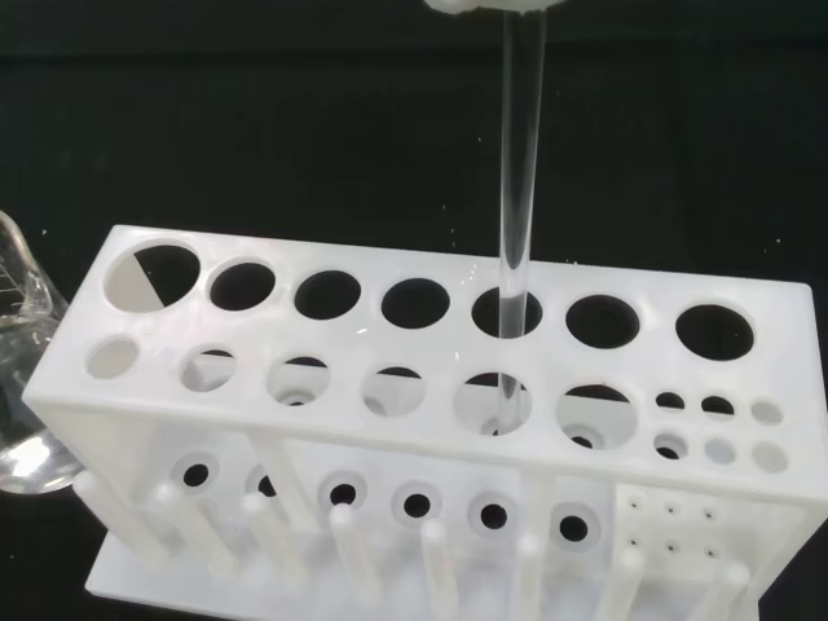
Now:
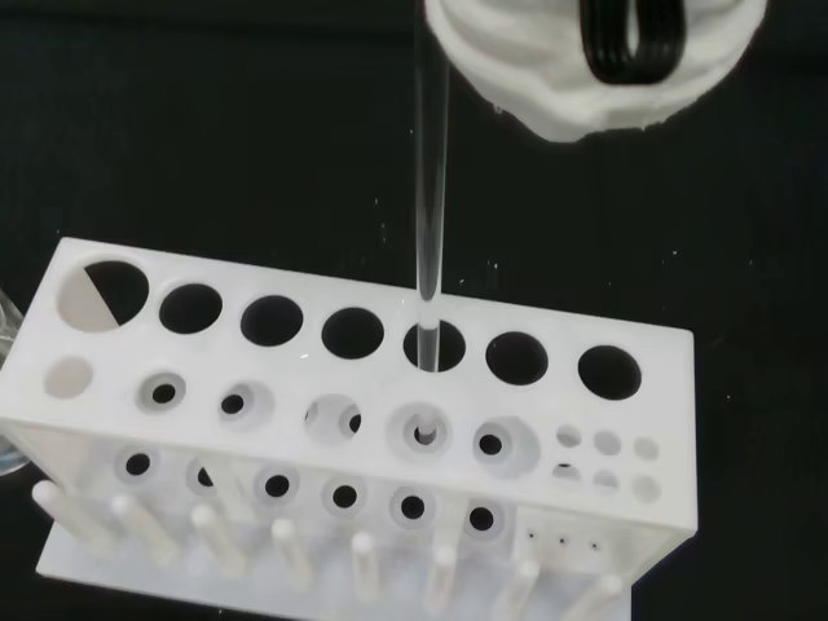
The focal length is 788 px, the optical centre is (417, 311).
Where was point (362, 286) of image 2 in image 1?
[425, 256]
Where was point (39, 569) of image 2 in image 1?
[88, 586]
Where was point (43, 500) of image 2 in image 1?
[86, 492]
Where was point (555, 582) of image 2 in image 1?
[665, 597]
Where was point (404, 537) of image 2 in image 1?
[485, 548]
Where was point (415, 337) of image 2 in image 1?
[485, 304]
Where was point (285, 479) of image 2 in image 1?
[351, 487]
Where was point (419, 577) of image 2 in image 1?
[504, 592]
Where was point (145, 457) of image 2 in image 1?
[204, 467]
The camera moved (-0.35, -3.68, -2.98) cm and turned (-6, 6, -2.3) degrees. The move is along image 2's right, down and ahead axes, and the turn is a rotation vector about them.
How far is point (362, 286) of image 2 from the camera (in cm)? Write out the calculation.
Same point in image 1: (425, 256)
Lens distortion: small
With the camera's turn undone = (425, 256) rotated by (6, -6, 2.3) degrees = (346, 170)
Disparity in y = 170 - 286 = -116 px
Pixels from centre = 170 - 311 = -141 px
Depth = (focal length * move down - pixels from centre * move ahead) / disparity = (788 * (-3.68) - (-141) * (-2.98)) / (-116) = (-2899.84 - 420.18) / (-116) = -3320.02 / (-116) = 28.6 cm
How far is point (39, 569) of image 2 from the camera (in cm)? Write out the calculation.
Same point in image 1: (88, 586)
Lens distortion: small
With the camera's turn undone = (88, 586) rotated by (6, -6, 2.3) degrees = (-11, 493)
Disparity in y = 493 - 569 = -76 px
Pixels from centre = 493 - 311 = 182 px
Depth = (focal length * move down - pixels from centre * move ahead) / disparity = (788 * (-3.68) - 182 * (-2.98)) / (-76) = (-2899.84 - (-542.36)) / (-76) = -2357.48 / (-76) = 31.0 cm
